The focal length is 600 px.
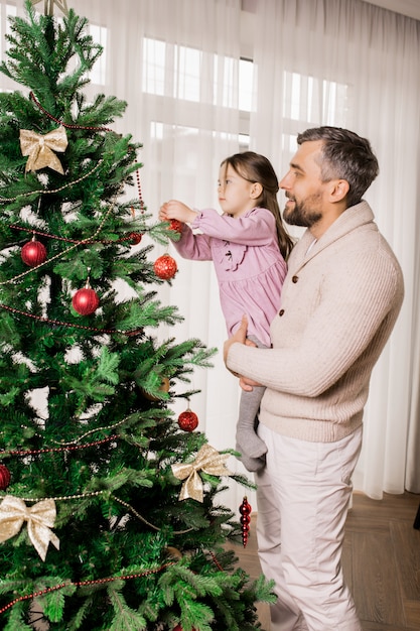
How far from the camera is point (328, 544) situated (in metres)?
1.66

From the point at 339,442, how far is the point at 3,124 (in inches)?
45.4

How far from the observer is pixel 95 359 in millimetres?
1384

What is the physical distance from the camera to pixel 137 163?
1343 millimetres

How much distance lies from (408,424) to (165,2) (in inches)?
107

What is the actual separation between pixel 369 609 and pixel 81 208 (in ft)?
6.43

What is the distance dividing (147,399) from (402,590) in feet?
5.65

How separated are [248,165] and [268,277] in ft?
1.23

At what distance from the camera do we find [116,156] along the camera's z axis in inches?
52.7

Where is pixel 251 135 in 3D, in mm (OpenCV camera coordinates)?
(210, -916, 3082)

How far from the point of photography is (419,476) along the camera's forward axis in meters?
3.70

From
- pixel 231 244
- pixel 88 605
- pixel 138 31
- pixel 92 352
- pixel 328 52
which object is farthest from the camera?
pixel 328 52

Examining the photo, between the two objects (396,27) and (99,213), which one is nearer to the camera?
(99,213)

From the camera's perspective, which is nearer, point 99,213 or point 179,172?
point 99,213

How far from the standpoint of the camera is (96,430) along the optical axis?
1314 millimetres

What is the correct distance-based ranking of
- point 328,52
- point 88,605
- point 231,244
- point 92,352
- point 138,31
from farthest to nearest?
point 328,52 > point 138,31 > point 231,244 > point 92,352 > point 88,605

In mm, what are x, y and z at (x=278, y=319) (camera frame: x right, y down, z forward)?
(196, 10, 1735)

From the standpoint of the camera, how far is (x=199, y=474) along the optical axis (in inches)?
55.0

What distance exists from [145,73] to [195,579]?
226 centimetres

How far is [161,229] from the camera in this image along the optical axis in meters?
1.41

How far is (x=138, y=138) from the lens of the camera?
2.78 metres

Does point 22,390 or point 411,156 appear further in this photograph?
point 411,156

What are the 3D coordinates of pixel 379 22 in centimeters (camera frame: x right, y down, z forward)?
(94, -162, 335)
